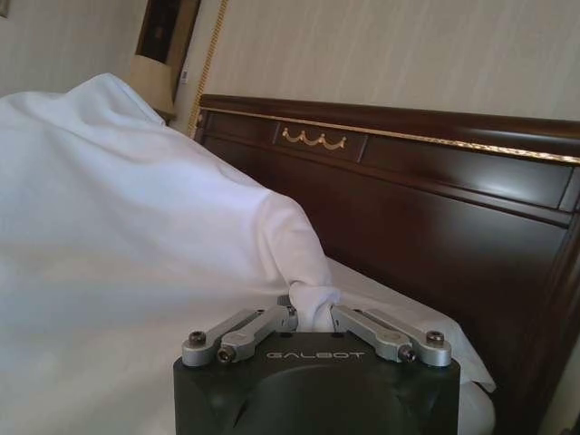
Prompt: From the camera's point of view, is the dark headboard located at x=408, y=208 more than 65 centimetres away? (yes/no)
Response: yes

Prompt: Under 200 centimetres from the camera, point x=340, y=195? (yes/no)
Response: yes

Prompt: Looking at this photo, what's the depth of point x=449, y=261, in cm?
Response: around 92.5 centimetres

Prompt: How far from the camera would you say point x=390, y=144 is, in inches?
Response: around 43.4 inches

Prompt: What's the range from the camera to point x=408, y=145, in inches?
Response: around 41.7 inches

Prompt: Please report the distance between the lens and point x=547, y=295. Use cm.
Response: around 75.5 centimetres

